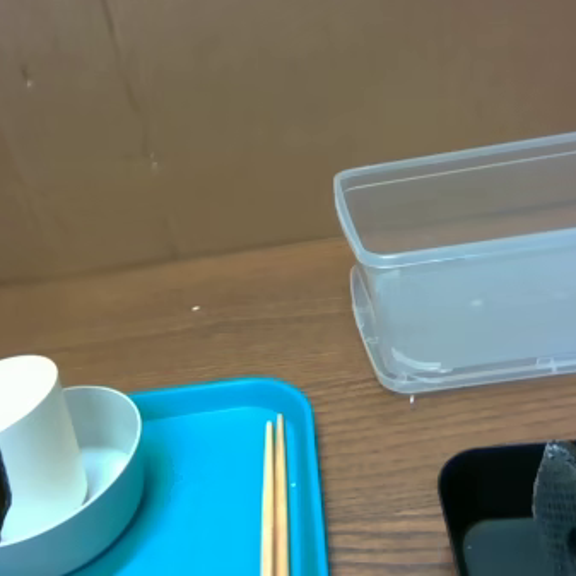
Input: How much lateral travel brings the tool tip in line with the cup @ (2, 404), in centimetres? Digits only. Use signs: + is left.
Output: +14.1
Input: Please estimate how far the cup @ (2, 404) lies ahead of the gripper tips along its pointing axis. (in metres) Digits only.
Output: 0.161
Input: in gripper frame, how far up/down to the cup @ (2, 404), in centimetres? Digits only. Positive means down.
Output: +11.6
